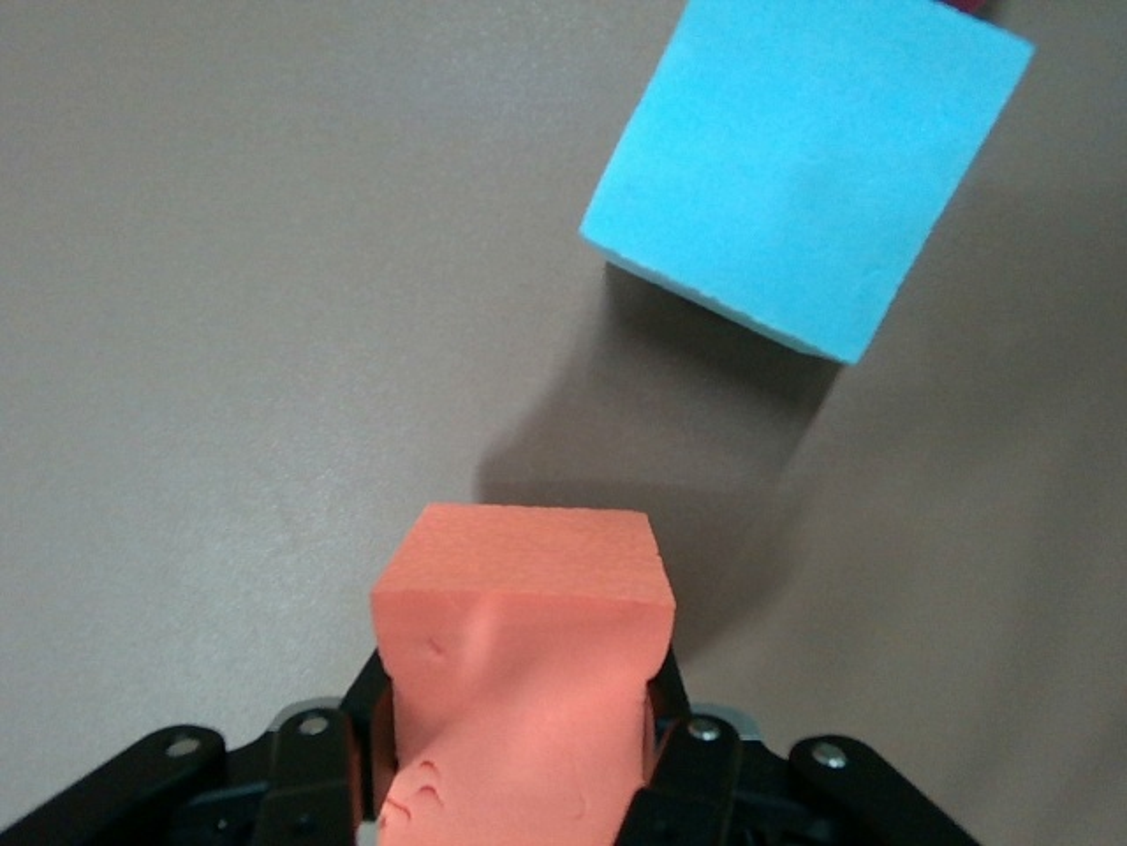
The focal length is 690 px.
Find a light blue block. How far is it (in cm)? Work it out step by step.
Location: (800, 141)
Opposite edges: (657, 71), (940, 212)
Size in the image = sqrt((940 - 657)**2 + (212 - 71)**2) = 316 px
True size ~ 5.8 cm
Distance = focal length * true size / size in the image = 690 * 5.8 / 316 = 12.7 cm
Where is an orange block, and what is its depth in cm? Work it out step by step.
Location: (525, 617)
Opposite edges: (390, 675), (654, 675)
Size in the image = 654 - 390 = 264 px
True size ~ 5.2 cm
Distance = focal length * true size / size in the image = 690 * 5.2 / 264 = 13.6 cm
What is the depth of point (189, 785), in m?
0.100
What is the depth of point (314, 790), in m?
0.091
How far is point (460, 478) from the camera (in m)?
0.201
